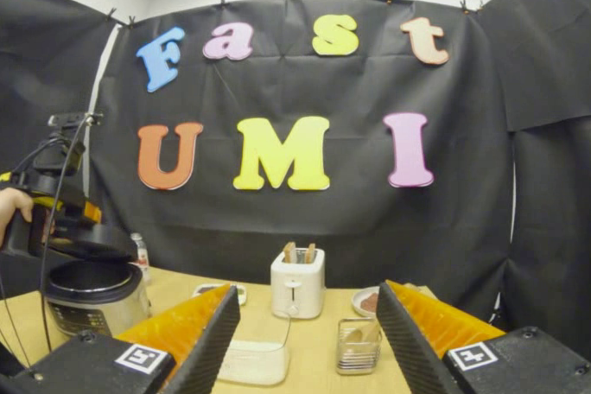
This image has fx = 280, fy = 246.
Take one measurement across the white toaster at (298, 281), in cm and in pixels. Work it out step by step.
Physical size ≈ 12.8 cm
Opposite edges: (270, 281), (324, 281)
Size in pixels = 324 - 270 = 54 px
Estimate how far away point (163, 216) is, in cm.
101.1
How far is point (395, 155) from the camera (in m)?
0.97
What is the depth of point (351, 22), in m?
1.05
